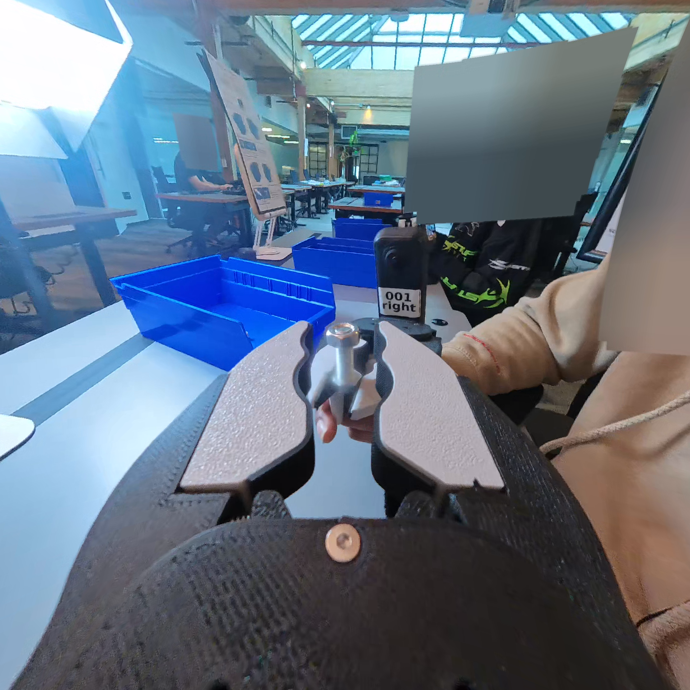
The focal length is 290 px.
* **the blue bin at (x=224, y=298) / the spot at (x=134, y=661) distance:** 668 mm
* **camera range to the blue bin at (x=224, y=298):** 644 mm
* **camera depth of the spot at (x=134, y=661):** 38 mm
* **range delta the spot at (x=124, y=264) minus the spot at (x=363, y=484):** 2976 mm
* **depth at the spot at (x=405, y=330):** 248 mm
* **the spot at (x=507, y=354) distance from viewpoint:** 354 mm
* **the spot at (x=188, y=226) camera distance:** 3413 mm
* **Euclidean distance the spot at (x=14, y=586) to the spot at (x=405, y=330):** 339 mm
